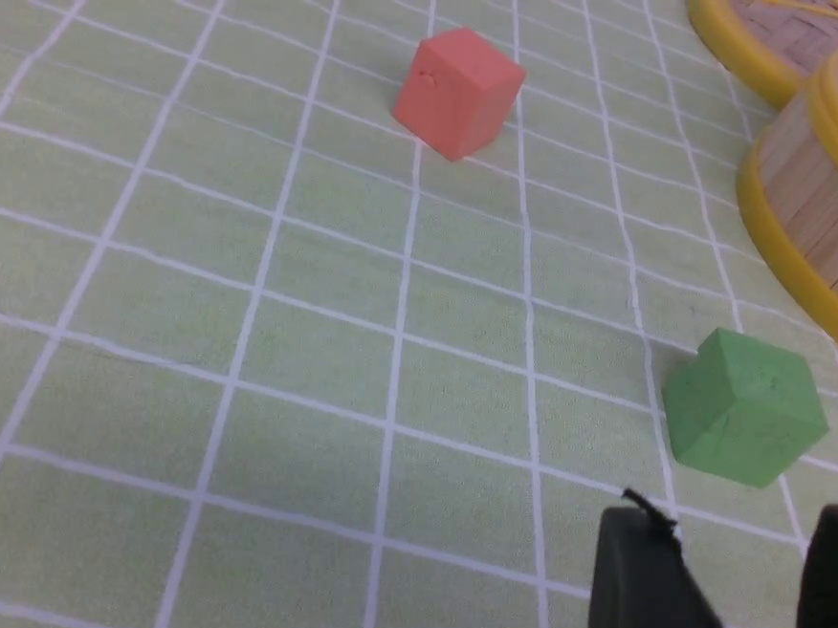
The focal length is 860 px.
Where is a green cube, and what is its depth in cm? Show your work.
Location: (741, 400)
Opposite edges: (666, 384), (823, 436)
Apparent span = sqrt((823 - 666)^2 + (436 - 384)^2) = 165 px
Actual span ≈ 5.3 cm
Distance from the camera = focal length * actual span / apparent span = 860 * 5.3 / 165 = 27.6 cm
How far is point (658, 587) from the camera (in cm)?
9.0
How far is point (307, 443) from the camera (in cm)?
24.3
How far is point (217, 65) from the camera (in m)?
0.348
